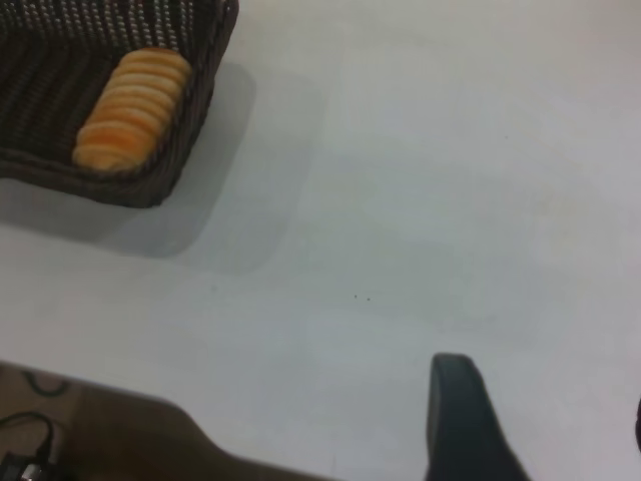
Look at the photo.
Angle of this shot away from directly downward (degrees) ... 27°
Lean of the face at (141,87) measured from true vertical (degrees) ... 74°
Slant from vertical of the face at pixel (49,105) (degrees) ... 89°
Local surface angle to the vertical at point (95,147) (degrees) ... 73°
